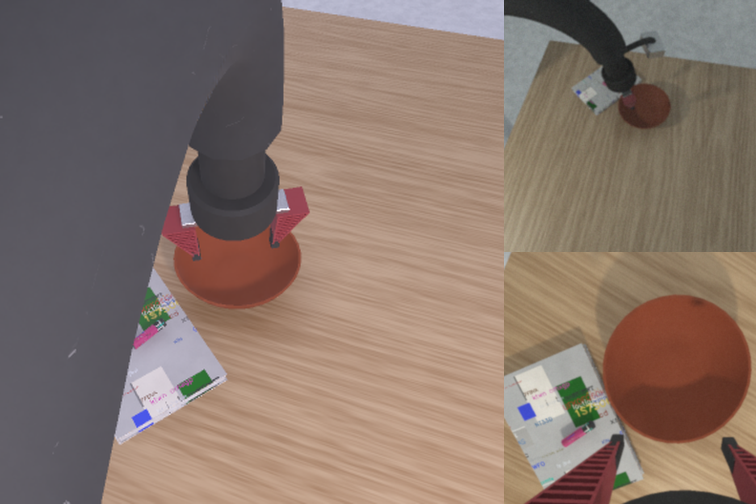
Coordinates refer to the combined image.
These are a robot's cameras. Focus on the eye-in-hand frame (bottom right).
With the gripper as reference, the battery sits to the left.
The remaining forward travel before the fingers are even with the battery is 2.8 inches.
